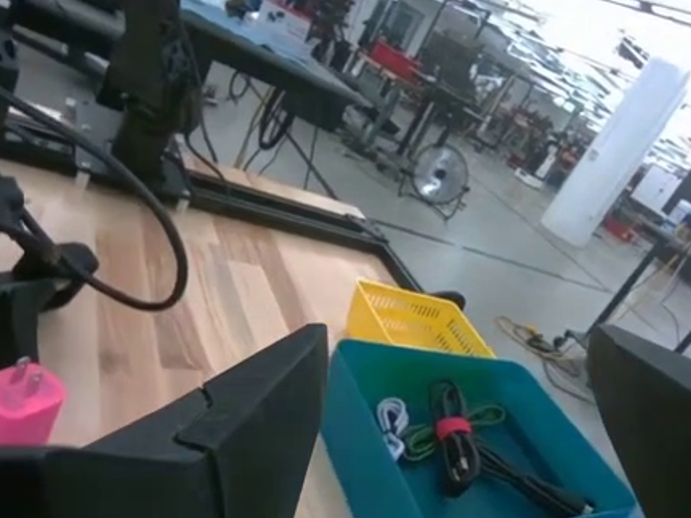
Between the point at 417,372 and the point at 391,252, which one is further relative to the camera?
the point at 391,252

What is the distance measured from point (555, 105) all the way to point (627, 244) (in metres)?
1.544

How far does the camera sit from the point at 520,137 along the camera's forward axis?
16.485 feet

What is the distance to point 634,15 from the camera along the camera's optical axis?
14.880 ft

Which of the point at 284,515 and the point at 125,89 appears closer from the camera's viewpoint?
the point at 284,515

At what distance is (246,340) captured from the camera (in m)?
0.499

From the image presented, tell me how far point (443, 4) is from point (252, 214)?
4.782m

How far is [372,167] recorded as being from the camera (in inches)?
191.35

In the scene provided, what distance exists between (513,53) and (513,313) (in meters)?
2.992

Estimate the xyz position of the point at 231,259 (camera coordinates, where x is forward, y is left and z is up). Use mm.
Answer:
(613, 127, 0)

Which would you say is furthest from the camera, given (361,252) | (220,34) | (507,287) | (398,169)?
(398,169)

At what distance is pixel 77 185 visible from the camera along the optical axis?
0.592 meters

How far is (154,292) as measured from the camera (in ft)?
1.633

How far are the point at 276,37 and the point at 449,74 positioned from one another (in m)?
3.928

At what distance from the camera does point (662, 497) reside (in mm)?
77

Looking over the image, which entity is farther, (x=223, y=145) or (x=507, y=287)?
(x=507, y=287)

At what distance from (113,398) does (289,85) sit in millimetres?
933

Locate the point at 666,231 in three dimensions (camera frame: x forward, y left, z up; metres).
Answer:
(2.888, -1.908, 0.162)

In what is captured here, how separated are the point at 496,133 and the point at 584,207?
1.209 metres

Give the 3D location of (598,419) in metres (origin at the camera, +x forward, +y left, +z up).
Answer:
(2.752, -1.408, -0.894)

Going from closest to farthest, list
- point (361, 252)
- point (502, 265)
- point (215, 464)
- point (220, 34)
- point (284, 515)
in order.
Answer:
1. point (215, 464)
2. point (284, 515)
3. point (361, 252)
4. point (220, 34)
5. point (502, 265)

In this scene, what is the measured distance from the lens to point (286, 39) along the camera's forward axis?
1.221 meters

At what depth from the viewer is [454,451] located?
1.436 ft
